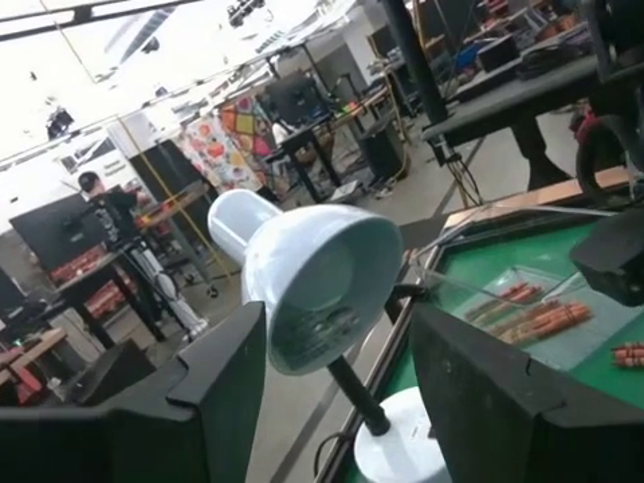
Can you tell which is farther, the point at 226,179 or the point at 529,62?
the point at 226,179

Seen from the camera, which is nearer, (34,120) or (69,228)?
(69,228)

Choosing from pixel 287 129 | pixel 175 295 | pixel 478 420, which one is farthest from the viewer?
pixel 287 129

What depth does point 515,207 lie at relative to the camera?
785 millimetres

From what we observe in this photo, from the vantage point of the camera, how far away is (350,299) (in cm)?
35.5

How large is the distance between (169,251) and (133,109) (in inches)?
75.09

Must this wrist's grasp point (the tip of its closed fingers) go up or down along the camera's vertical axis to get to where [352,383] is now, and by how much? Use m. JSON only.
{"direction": "down", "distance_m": 0.122}

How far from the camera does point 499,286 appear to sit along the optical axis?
619 millimetres

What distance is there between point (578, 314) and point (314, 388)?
5.842ft

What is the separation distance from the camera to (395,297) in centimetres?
70.8

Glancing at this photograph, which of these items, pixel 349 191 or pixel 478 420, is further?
pixel 349 191

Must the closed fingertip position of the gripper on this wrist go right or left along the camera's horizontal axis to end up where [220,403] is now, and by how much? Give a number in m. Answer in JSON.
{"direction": "left", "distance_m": 0.020}

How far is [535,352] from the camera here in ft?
1.577

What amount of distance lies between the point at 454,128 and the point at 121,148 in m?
4.697

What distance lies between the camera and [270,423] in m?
2.059

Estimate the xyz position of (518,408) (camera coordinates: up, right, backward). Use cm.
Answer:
(-2.4, 2.8, -6.4)

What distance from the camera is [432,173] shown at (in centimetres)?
412.7

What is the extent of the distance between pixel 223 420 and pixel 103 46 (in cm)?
562.5

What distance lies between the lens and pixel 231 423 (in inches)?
2.76

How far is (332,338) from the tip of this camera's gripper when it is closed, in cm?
24.9

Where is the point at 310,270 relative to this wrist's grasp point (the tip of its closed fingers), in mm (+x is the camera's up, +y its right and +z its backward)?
(1, -13, -184)

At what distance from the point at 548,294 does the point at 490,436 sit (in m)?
0.539

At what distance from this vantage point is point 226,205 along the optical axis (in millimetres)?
349

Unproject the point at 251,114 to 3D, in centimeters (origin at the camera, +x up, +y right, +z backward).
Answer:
(153.9, -86.3, -525.4)

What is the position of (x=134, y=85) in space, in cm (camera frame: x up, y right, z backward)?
(184.1, -220.9, -500.2)

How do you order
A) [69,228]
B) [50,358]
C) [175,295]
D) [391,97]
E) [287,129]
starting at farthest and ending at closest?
[391,97] > [287,129] > [175,295] > [69,228] > [50,358]

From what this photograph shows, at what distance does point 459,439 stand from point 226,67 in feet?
18.680
